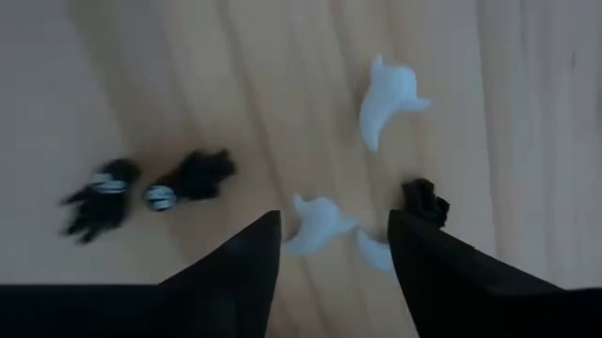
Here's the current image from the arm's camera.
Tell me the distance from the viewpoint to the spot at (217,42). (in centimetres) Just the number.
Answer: 11.1
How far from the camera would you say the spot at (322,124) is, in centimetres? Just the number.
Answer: 12.4
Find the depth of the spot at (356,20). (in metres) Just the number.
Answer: 0.116
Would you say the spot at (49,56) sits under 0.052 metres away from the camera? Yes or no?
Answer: no
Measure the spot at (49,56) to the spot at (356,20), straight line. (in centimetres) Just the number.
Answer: 11.1
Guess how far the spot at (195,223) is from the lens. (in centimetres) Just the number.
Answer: 12.7
